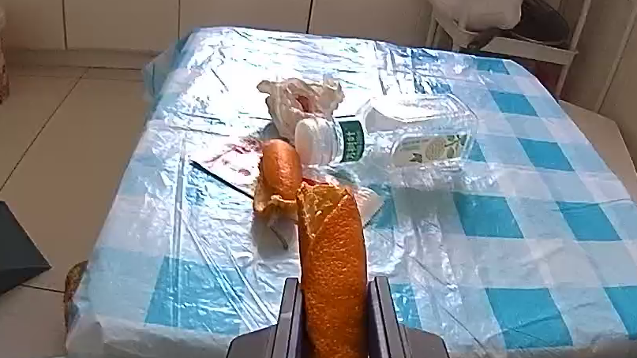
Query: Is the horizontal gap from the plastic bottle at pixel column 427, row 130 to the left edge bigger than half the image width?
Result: Yes
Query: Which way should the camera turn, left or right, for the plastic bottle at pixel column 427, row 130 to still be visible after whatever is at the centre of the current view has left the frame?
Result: Right
